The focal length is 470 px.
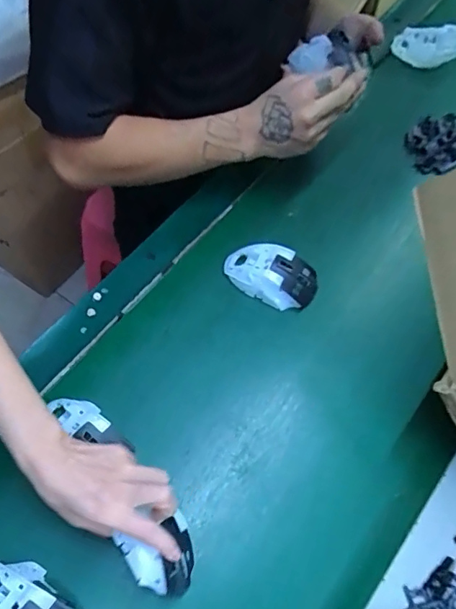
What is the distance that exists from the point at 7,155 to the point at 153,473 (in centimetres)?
100.9

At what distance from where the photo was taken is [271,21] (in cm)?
66.0

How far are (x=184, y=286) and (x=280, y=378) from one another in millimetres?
172

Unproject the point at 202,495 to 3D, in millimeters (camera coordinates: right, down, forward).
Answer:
(-26, 201, 458)

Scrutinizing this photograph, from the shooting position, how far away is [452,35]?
32.97 inches

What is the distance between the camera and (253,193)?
694 mm

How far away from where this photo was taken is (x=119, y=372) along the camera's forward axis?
53.6 centimetres

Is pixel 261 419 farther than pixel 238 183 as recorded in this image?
No

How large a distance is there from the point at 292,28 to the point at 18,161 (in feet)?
2.428

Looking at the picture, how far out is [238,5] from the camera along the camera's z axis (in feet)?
2.007

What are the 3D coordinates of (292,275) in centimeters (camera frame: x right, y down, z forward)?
(7.6, -2.8, 59.3)

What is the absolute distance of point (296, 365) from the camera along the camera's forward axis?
1.841ft

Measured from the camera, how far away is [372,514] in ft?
1.539

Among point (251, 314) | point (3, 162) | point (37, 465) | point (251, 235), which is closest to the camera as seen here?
point (37, 465)

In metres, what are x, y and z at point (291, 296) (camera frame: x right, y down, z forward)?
(0.076, -0.003, 0.588)

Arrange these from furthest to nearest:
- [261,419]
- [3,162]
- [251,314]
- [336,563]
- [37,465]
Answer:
[3,162] → [251,314] → [261,419] → [336,563] → [37,465]

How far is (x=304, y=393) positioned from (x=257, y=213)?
27.6 cm

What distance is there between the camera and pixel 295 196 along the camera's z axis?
714 mm

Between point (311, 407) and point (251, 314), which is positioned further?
point (251, 314)

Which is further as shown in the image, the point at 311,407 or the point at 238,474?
the point at 311,407

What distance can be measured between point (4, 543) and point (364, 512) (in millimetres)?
386

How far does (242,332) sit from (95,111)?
297mm

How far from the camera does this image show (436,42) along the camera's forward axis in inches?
33.58
